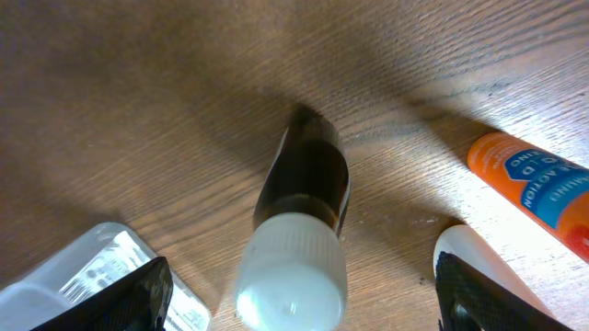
How far left/right must the TCP travel to sit in line with the orange bottle in cm? A rough figure will do. Tell me briefly. 10 centimeters to the right.
What advance is still needed to bring the fingertips level with the orange bottle in cm? A rough figure will do. Tell me briefly. I'd say 3 centimeters.
Is the white cap at pixel column 291, row 298 inside 1.2 centimeters of the manipulator's finger tips? No.
